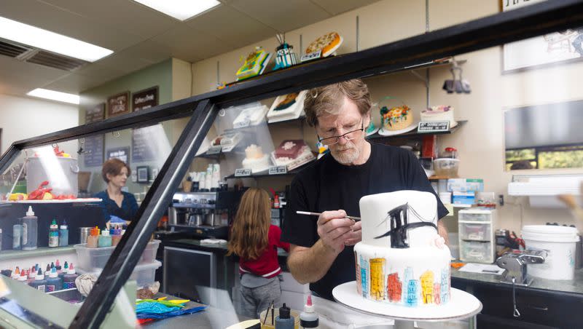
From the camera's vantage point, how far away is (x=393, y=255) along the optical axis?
862mm

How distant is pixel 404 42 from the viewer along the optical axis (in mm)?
667

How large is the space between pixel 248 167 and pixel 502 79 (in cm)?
233

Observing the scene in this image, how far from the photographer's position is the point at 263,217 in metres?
3.22

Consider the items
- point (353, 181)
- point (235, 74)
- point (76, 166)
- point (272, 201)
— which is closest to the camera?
point (353, 181)

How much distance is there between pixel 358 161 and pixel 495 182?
73.2 inches

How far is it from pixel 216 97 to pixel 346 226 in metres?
0.51

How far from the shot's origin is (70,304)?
3.51 feet

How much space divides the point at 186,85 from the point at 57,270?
4.11 metres

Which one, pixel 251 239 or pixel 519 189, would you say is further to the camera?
pixel 251 239

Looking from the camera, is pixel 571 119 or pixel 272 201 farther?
pixel 272 201

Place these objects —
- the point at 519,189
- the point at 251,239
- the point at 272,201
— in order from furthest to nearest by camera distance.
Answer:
the point at 272,201 > the point at 251,239 > the point at 519,189

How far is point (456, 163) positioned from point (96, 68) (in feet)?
16.2

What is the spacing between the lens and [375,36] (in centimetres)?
362

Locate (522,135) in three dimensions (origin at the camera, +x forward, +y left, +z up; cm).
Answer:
(278, -171, 22)

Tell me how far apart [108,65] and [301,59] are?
10.4ft

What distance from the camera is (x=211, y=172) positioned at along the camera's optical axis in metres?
3.97

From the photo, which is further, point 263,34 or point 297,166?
point 263,34

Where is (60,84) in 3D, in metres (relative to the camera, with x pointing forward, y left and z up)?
(6.09, 3.75, 1.31)

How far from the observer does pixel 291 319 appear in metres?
1.23

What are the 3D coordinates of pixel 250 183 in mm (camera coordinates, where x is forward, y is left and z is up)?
(4348, 476, -215)

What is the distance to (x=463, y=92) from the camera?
3.07 metres

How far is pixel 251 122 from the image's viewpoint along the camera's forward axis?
213cm
